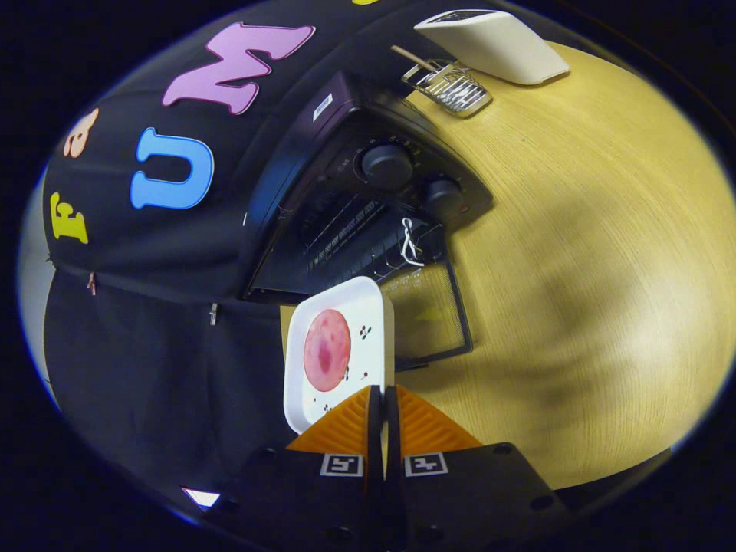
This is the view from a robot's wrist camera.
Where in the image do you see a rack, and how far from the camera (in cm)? [383, 274], 33 cm
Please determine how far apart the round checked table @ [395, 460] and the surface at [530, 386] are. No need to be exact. I don't see the round checked table anywhere in the frame.
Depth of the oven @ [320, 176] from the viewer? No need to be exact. Approx. 18 cm
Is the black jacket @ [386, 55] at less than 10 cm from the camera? I don't see the black jacket anywhere in the frame.
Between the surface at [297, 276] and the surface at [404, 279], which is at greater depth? The surface at [297, 276]
